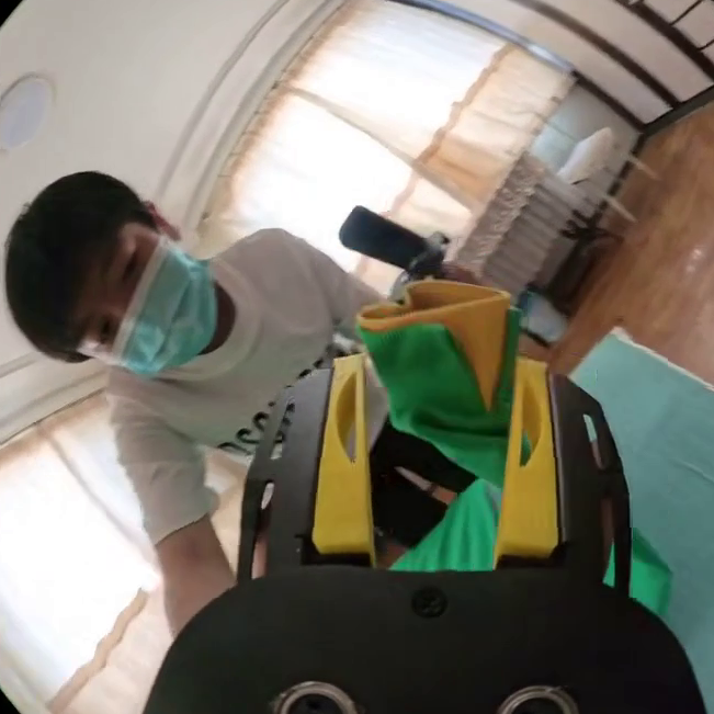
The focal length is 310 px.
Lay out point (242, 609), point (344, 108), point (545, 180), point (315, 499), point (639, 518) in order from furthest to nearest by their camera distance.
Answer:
point (344, 108), point (545, 180), point (639, 518), point (315, 499), point (242, 609)

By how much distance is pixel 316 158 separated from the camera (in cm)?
225.6

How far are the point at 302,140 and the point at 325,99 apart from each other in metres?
0.395

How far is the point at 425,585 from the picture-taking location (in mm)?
45

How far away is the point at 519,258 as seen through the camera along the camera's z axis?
1613 mm

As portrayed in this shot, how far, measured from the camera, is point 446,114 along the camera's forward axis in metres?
1.779

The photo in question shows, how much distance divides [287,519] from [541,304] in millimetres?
1891

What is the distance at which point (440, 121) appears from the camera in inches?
71.28

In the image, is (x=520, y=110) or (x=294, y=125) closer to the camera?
(x=520, y=110)

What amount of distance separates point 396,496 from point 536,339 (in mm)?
1513

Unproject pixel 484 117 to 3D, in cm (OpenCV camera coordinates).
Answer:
(81.4, -174.0, 170.0)

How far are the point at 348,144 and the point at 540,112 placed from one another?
1.481m

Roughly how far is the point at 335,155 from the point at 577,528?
2707mm

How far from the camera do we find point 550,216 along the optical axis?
148.9 centimetres

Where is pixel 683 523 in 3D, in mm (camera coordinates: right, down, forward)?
(285, 156, 146)

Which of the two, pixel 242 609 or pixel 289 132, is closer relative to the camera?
pixel 242 609

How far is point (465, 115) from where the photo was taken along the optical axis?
174.4 cm

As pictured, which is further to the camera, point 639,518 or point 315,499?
point 639,518

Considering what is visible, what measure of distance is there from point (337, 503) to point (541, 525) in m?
0.048

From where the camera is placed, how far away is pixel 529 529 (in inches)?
2.13

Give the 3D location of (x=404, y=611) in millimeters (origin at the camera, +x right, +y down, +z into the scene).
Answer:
(6, 43, 42)

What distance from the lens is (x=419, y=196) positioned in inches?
81.37

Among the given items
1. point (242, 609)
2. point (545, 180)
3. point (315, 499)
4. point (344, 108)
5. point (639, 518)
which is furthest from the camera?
point (344, 108)
